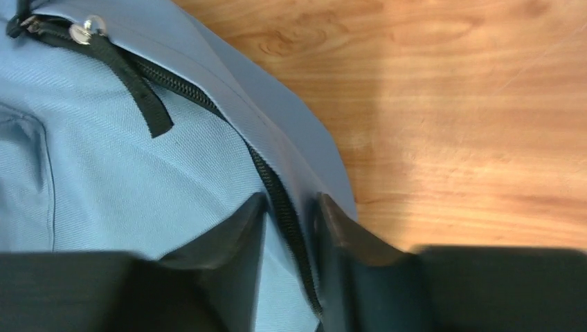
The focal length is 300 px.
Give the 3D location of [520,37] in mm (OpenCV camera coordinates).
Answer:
(128, -71, 164)

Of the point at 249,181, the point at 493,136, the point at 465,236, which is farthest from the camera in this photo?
the point at 465,236

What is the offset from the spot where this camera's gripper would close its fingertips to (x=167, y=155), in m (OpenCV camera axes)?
(-0.056, -0.023, 0.000)

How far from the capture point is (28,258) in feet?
0.112

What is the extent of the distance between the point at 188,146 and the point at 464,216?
0.181 m

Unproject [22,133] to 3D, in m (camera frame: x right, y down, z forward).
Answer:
(-0.141, -0.016, 0.155)

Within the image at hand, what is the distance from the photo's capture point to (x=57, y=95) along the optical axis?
143mm

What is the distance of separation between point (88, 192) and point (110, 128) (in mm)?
41

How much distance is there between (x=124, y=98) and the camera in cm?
14.1

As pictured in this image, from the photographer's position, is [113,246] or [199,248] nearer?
[199,248]

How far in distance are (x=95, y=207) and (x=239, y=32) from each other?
0.143 meters

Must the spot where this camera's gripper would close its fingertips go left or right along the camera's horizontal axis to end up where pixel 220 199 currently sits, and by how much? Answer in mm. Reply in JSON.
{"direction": "left", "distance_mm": 31}

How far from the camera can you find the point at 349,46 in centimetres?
18.9

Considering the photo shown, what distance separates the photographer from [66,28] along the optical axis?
0.128 m

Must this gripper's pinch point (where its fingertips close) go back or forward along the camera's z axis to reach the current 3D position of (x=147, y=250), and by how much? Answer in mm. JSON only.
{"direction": "forward", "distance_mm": 22}

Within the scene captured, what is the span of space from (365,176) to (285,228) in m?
0.105

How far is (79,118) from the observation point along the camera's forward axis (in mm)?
148

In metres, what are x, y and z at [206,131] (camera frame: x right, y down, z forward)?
(-0.041, -0.016, 0.146)

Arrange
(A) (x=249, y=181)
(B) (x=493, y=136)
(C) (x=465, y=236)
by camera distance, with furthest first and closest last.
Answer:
(C) (x=465, y=236) → (B) (x=493, y=136) → (A) (x=249, y=181)

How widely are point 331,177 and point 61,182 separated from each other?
149 millimetres

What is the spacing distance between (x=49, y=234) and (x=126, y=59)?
123 mm

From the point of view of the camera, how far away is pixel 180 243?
16.7cm

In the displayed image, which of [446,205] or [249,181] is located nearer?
[249,181]

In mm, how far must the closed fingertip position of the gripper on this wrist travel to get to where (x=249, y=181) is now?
18

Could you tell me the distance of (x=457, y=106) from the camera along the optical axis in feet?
0.597

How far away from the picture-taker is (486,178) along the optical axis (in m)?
0.189
